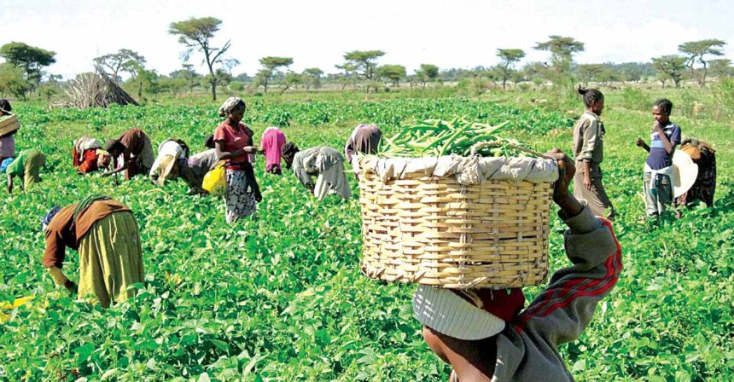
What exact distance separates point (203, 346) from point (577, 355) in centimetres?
198

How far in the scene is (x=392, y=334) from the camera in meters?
4.20

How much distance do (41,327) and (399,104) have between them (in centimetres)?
2830

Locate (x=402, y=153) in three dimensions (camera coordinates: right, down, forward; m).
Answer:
(0.10, -0.11, 2.15)

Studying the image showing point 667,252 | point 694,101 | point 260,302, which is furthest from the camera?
point 694,101

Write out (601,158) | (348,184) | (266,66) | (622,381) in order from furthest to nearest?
(266,66)
(348,184)
(601,158)
(622,381)

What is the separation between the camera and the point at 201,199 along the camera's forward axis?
867cm

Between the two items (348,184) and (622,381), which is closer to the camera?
(622,381)

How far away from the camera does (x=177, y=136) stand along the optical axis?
67.9 ft

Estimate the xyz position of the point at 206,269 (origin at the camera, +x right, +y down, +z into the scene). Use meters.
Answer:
(-1.13, 0.55, 5.41)

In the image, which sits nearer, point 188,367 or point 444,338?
point 444,338

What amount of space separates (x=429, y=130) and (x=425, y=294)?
0.48 meters

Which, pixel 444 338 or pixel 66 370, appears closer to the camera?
pixel 444 338

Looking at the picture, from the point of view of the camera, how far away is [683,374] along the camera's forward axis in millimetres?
3471

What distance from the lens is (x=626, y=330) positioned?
13.5 feet

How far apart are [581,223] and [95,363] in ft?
8.70

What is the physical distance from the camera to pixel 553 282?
2.53 metres

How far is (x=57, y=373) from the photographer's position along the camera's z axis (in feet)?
12.8

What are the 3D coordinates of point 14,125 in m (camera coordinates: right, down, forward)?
(-5.05, -0.94, 11.09)

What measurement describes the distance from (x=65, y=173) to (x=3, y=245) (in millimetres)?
5638

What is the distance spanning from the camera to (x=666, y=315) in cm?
430

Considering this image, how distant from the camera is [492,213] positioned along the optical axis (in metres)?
2.02

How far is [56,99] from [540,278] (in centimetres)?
3697
